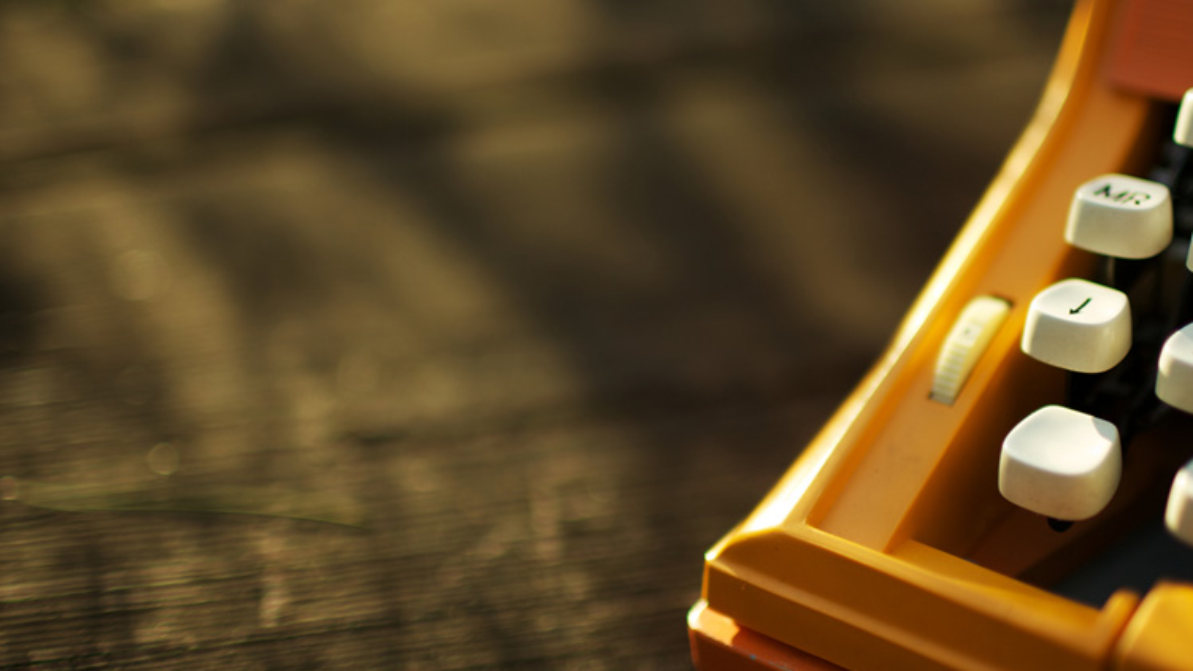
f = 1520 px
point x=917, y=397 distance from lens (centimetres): 19.7
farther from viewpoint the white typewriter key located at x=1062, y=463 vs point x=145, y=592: point x=145, y=592
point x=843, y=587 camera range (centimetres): 17.4
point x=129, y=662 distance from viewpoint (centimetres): 20.1
